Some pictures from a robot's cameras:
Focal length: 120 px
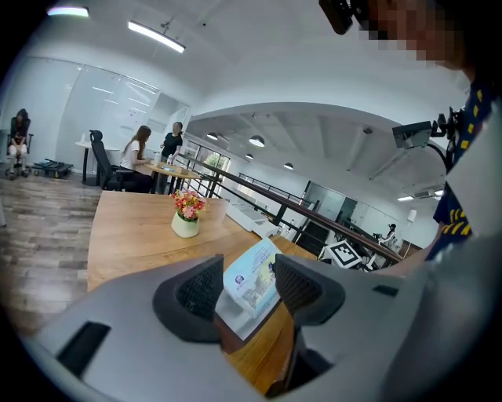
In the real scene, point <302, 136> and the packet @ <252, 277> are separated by 5.33 m, point to point.
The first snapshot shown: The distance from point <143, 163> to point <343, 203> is 7.37 m.
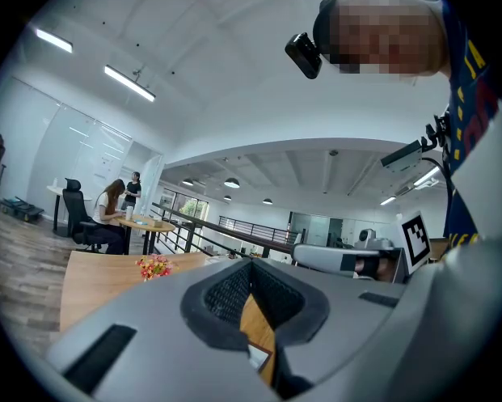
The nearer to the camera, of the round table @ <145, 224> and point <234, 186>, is the round table @ <145, 224>.
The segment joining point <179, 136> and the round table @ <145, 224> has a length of 2.87 m.
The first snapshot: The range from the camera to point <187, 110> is 2.52 m.
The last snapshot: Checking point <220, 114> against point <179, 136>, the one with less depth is point <220, 114>.
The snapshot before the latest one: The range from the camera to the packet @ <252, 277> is 0.19 m.
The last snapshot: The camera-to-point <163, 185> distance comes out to 4.96 m.
